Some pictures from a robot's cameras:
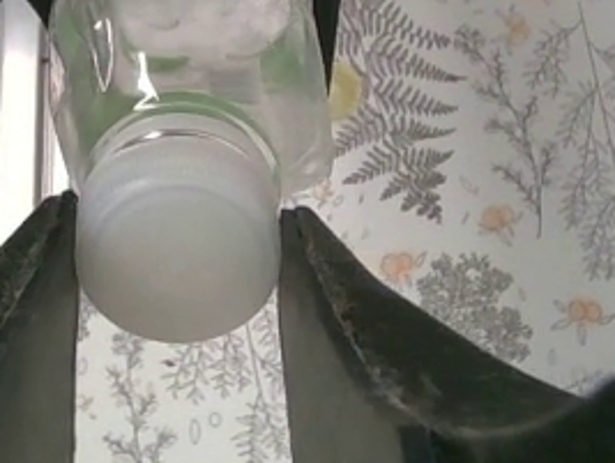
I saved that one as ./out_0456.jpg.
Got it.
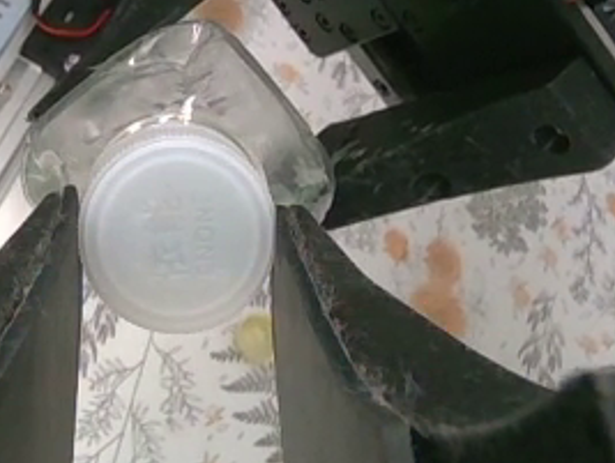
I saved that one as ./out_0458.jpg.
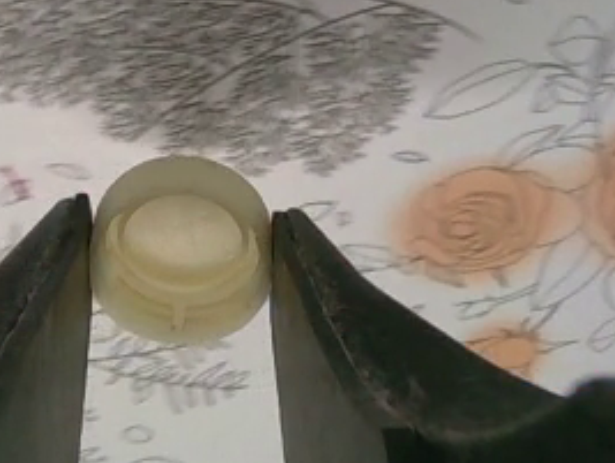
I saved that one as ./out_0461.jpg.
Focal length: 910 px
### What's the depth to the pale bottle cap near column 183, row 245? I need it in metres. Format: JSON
{"answer_m": 0.141}

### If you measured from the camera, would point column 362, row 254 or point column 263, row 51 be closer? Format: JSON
{"answer": "point column 263, row 51"}

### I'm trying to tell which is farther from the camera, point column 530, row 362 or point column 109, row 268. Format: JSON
{"answer": "point column 530, row 362"}

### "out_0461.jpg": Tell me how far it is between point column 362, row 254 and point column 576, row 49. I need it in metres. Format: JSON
{"answer_m": 0.059}

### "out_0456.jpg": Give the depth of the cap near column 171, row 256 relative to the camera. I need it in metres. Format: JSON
{"answer_m": 0.139}

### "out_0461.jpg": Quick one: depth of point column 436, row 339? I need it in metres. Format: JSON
{"answer_m": 0.094}

